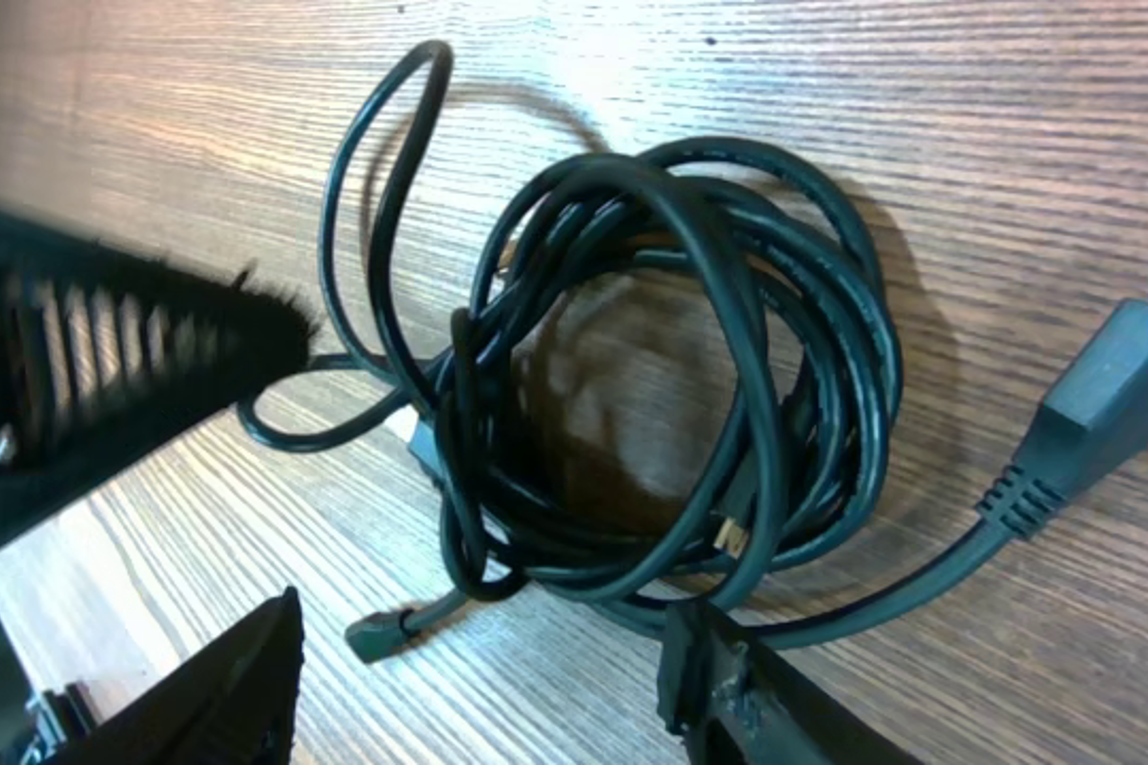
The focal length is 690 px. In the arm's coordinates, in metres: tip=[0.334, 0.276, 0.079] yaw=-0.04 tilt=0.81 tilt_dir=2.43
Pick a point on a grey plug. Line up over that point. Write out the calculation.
Grey plug: at (1095, 404)
Where the gripper would land: (687, 558)
Gap right in the picture: about 0.066 m
Gap up in the picture: about 0.032 m
Picture right, in the arm's axes = (cos(yaw), sin(yaw)) = (cos(-0.04), sin(-0.04)) = (0.999, -0.040)
Picture up, in the arm's axes = (-sin(yaw), cos(yaw)) = (0.040, 0.999)
Move = gap right * picture right + gap up * picture up = 0.066 * (0.999, -0.040) + 0.032 * (0.040, 0.999) = (0.067, 0.029) m
New position = tip + move = (0.334, 0.276) + (0.067, 0.029) = (0.401, 0.305) m
Distance to move = sqrt(0.067^2 + 0.029^2) = 0.073 m
Already lined up (within 0.02 m)? 0.073 >= 0.02, so no
